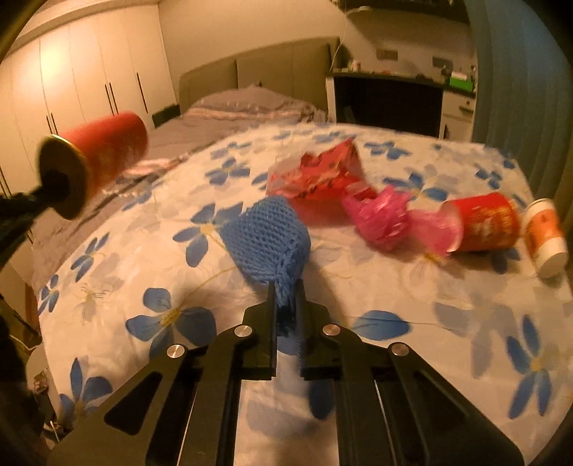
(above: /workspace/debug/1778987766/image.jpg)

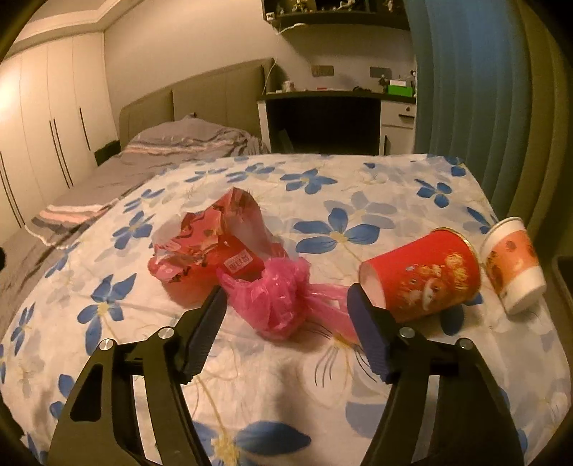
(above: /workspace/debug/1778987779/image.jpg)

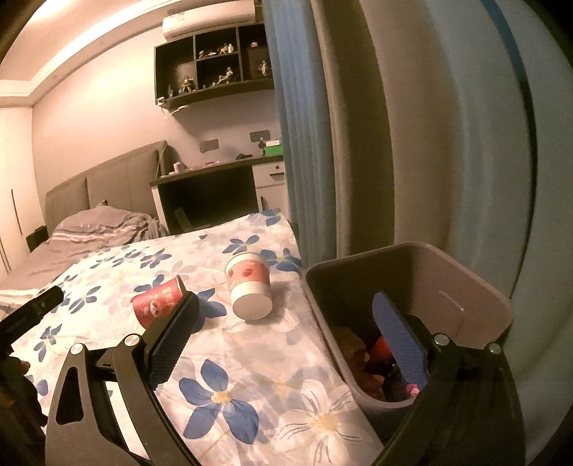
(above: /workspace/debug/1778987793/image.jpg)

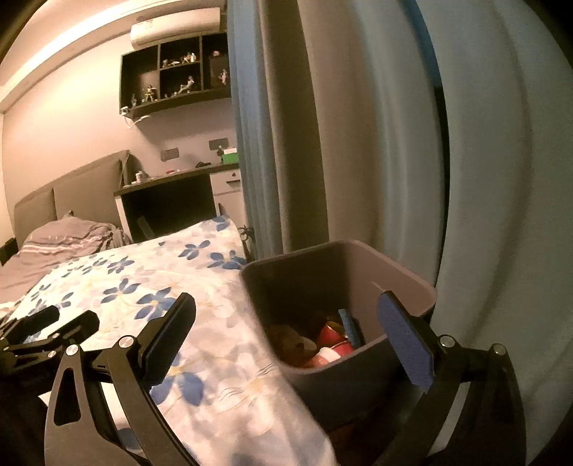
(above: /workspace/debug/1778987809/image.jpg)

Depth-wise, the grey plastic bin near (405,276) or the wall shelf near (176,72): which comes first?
the grey plastic bin
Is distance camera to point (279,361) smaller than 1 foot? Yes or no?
yes
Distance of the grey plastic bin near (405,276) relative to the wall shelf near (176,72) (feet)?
6.6 feet
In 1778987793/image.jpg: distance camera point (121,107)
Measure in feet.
4.7 feet
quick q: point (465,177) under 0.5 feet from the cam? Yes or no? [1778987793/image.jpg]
no
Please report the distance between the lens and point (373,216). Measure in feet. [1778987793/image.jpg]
1.4 feet
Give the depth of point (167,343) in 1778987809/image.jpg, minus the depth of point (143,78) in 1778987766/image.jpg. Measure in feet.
-5.7 feet
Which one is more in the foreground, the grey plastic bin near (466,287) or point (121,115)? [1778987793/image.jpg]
the grey plastic bin near (466,287)
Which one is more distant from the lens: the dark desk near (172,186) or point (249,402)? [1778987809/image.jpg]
the dark desk near (172,186)
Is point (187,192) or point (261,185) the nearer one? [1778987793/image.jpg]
point (261,185)
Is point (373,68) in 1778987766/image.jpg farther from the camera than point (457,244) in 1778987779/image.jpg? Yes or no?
yes
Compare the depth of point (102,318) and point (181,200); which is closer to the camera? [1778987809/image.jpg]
point (102,318)
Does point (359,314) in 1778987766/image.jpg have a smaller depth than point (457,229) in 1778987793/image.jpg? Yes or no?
yes
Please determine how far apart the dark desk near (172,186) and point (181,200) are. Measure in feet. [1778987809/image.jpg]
0.4 feet
